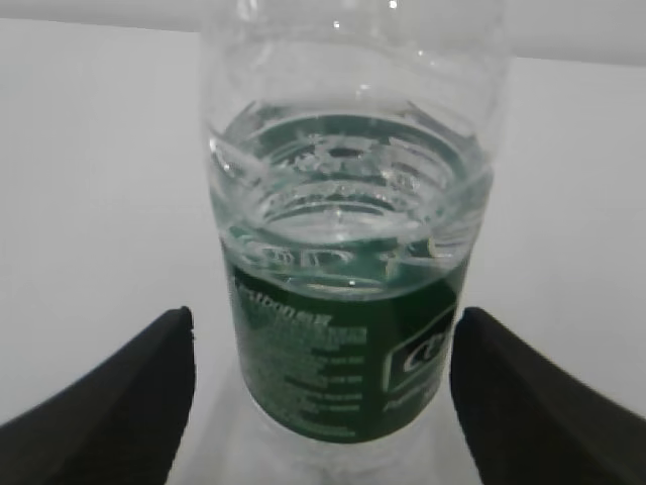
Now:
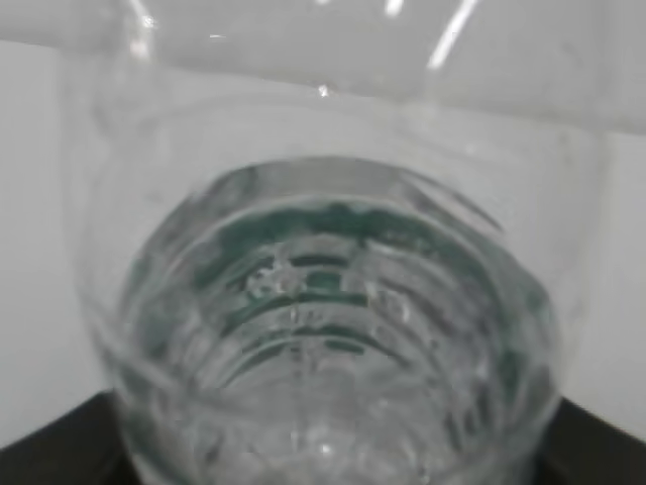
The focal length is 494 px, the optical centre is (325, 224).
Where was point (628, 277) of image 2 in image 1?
[601, 182]
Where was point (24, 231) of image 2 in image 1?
[94, 172]
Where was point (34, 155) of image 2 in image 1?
[90, 113]
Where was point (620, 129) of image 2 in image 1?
[608, 62]
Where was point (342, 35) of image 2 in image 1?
out of view
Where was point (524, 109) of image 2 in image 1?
[519, 49]
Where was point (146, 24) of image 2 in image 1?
out of view
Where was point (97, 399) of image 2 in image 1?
on the gripper
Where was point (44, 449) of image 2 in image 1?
on the gripper
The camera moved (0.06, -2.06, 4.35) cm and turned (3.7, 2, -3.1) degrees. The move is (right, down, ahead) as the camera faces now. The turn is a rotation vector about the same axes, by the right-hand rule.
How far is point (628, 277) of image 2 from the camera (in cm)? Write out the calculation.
In image 1: (601, 182)
Lens distortion: small
Corrected for the turn = (601, 182) rotated by (-3.7, -2, 3.1) degrees = (579, 229)
Shift in x = 579 - 628 = -49 px
Pixels from centre = 579 - 325 = 254 px
Depth = (focal length · move right - pixels from centre · move ahead) / shift = (494 · 0.06 - 254 · 4.35) / (-49) = (29.64 - 1104.9) / (-49) = -1075.26 / (-49) = 21.9 cm
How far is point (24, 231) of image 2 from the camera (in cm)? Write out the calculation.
In image 1: (94, 172)
Lens distortion: small
Corrected for the turn = (94, 172) rotated by (-3.7, -2, 3.1) degrees = (76, 190)
Shift in x = 76 - 24 = 52 px
Pixels from centre = 76 - 325 = -249 px
Depth = (focal length · move right - pixels from centre · move ahead) / shift = (494 · 0.06 - (-249) · 4.35) / 52 = (29.64 - (-1083.15)) / 52 = 1112.79 / 52 = 21.4 cm
